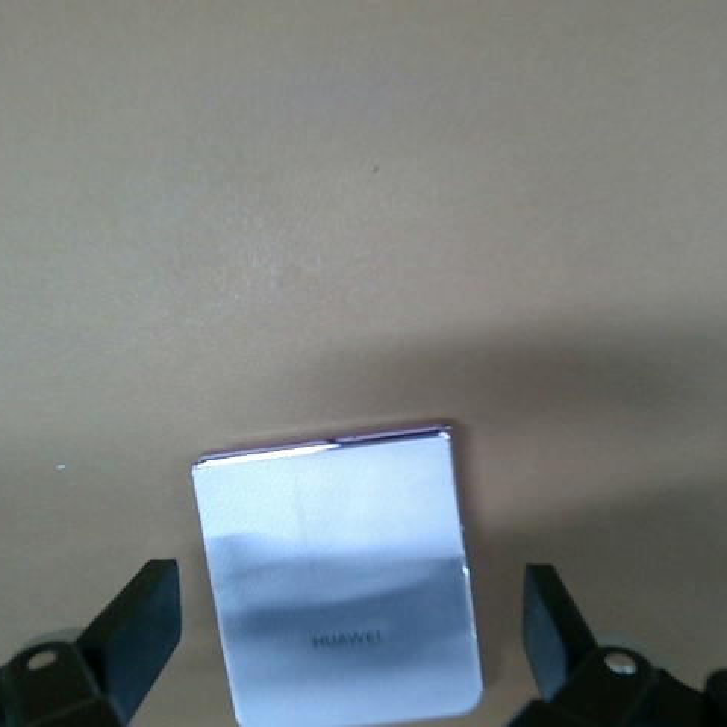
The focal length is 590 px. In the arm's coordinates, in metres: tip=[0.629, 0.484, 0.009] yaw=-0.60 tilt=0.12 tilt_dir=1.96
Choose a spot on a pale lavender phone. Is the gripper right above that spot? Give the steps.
Pale lavender phone: pixel (340, 576)
Where the gripper would land: (357, 579)
Error right in the picture ≈ -0.004 m
Error up in the picture ≈ 0.002 m
Picture right, in the arm's axes = (cos(yaw), sin(yaw)) = (cos(-0.60), sin(-0.60)) = (0.825, -0.565)
Picture up, in the arm's axes = (-sin(yaw), cos(yaw)) = (0.565, 0.825)
Move = error right · picture right + error up · picture up = -0.004 · (0.825, -0.565) + 0.002 · (0.565, 0.825) = (-0.002, 0.004) m
Goal = tip + move = (0.629, 0.484) + (-0.002, 0.004) = (0.627, 0.488) m
Length of the move = √((-0.002)² + 0.004²) = 0.004 m
Lined up (within 0.02 m)? 0.004 < 0.02, so yes
